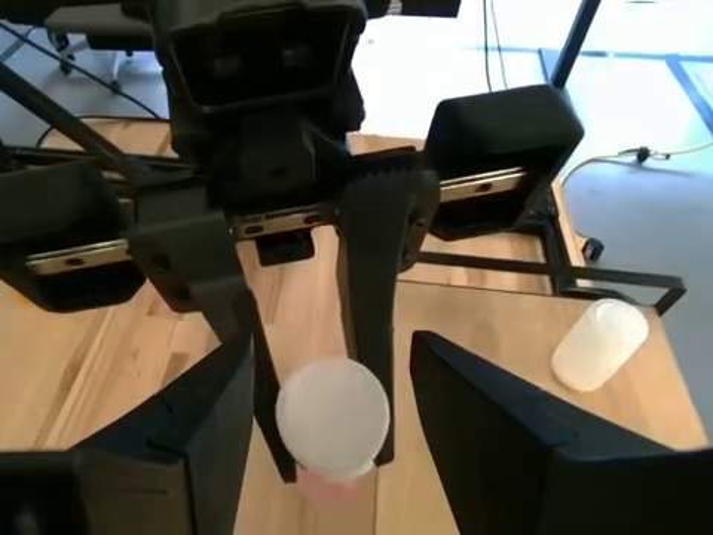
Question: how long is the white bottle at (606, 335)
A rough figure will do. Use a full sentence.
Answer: At full length, the white bottle at (606, 335) measures close to 6 cm.

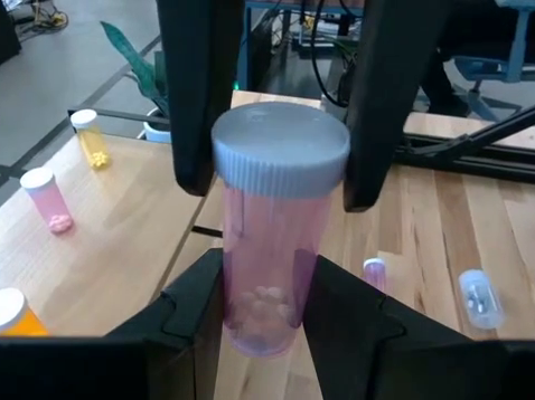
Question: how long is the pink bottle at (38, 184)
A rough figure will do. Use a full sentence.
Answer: At full length, the pink bottle at (38, 184) measures close to 7 cm.

